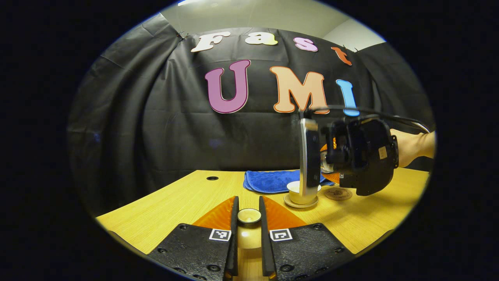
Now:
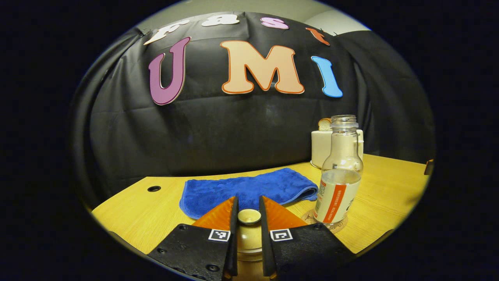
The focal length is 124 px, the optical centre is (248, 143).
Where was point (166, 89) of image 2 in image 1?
[228, 101]
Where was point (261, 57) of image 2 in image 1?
[300, 83]
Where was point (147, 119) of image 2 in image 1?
[206, 122]
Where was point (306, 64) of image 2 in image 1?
[331, 87]
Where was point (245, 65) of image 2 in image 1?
[289, 90]
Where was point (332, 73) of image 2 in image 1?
[352, 94]
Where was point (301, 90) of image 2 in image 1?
[327, 111]
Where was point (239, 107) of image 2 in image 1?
[283, 122]
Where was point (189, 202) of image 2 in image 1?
[254, 183]
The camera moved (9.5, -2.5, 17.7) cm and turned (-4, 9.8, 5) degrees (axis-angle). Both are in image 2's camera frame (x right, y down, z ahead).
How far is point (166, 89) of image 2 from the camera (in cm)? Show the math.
Match in image 1: (228, 101)
Lens distortion: too large to triangulate
Depth ≈ 36.7 cm
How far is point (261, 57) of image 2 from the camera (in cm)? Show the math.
Match in image 1: (300, 83)
Lens distortion: too large to triangulate
Depth ≈ 41.5 cm
